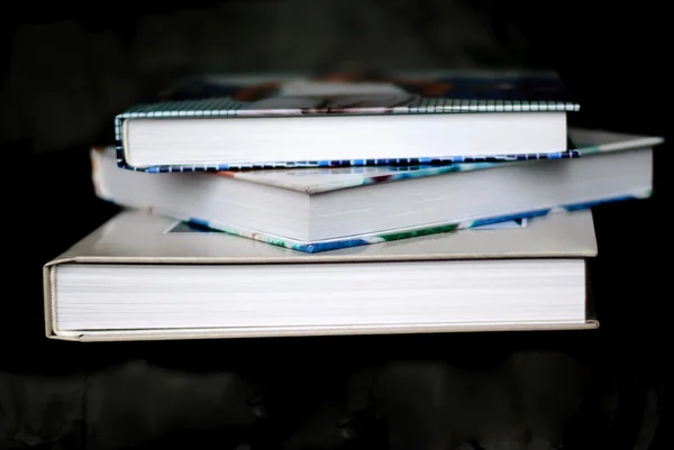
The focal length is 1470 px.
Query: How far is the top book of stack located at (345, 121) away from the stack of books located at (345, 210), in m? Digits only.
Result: 0.040
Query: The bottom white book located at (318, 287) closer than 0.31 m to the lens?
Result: No
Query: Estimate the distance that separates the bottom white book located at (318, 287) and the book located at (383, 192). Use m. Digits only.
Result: 0.040
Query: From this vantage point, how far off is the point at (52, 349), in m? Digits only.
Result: 0.473
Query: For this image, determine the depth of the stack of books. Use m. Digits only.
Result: 0.468
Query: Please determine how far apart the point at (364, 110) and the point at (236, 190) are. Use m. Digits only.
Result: 0.050
